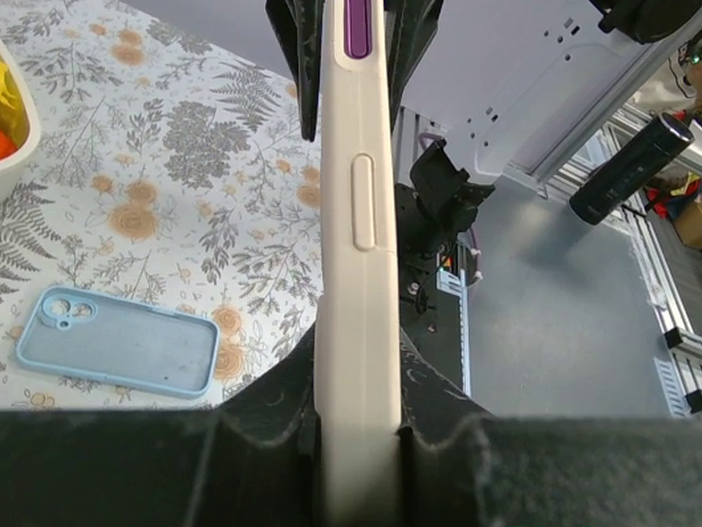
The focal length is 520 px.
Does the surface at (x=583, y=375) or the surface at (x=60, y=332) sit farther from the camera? Probably the surface at (x=583, y=375).
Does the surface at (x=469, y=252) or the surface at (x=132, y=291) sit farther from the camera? Probably the surface at (x=469, y=252).
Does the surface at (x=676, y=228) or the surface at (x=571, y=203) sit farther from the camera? Probably the surface at (x=676, y=228).
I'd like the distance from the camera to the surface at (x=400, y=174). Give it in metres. I'd say 0.768 m.
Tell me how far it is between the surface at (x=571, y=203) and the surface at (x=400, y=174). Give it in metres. Roughly 0.366 m.
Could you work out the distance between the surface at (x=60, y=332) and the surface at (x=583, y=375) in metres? Around 0.602 m.
